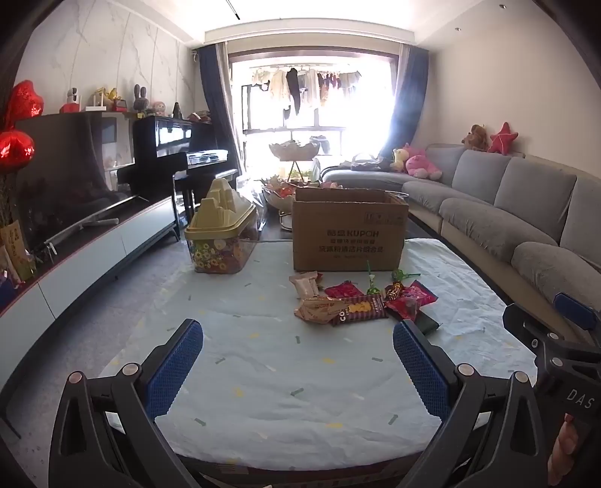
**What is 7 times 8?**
56

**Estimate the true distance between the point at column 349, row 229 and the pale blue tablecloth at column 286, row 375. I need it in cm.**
29.0 cm

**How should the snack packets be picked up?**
Grip them gently by an edge so the wrappers don't tear and the contents aren't crushed.

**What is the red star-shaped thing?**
A plush cushion or toy

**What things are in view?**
A covered table with a cardboard box, a yellow-lidded tub and a pile of snack packets, with a sofa, a TV, a piano and a bright window behind.

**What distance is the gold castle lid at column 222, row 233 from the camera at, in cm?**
43.6 cm

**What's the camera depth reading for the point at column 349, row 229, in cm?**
43.4 cm

